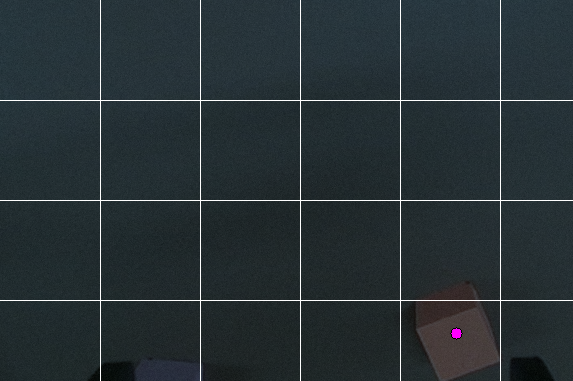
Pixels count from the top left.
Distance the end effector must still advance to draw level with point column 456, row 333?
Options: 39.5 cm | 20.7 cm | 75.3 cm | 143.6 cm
39.5 cm
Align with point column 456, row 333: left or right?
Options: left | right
right
